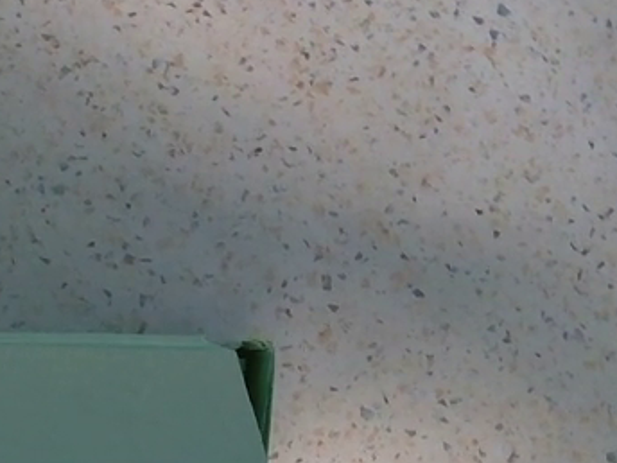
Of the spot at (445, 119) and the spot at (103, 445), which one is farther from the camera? The spot at (445, 119)
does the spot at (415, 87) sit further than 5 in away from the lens Yes
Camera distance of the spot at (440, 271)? 8.6 in
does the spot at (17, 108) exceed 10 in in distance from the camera No
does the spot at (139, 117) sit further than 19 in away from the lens No
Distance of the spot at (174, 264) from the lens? 8.1 in
